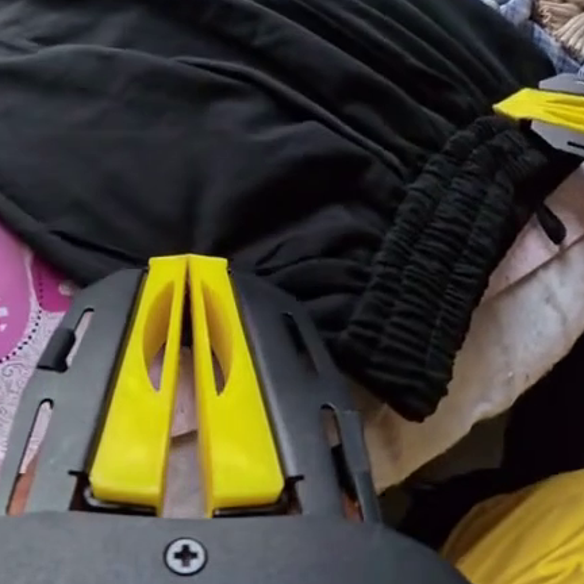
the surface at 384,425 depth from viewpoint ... 0.21 m.
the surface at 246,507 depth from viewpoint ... 0.06 m.
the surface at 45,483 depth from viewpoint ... 0.05 m.
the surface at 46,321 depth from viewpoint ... 0.18 m.
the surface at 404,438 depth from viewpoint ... 0.21 m.
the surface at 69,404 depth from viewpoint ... 0.07 m.
